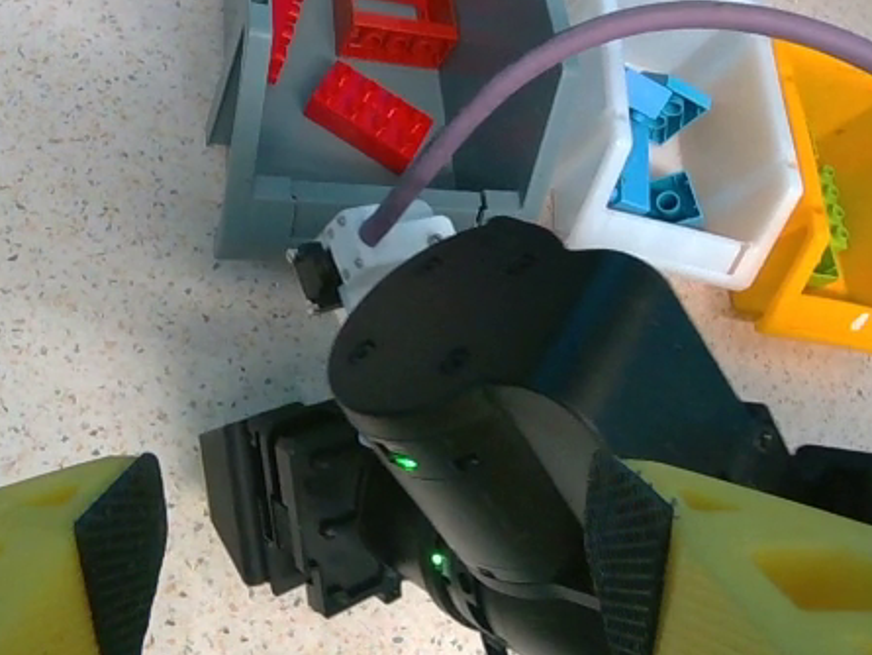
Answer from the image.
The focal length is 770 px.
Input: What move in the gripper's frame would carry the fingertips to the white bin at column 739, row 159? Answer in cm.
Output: 21.5 centimetres to the right, then 10.2 centimetres down, then 35.7 centimetres forward
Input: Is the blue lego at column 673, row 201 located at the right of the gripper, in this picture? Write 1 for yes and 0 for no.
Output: 1
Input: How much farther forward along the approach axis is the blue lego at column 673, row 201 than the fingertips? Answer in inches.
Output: ~13.8 inches
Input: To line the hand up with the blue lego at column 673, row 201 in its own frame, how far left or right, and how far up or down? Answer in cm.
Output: 17.8 centimetres to the right, then 12.7 centimetres down
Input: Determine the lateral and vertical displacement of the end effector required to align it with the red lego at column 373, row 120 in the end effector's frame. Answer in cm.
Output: 0.4 centimetres to the left, then 6.7 centimetres down
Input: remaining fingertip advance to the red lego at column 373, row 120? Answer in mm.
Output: ~324 millimetres
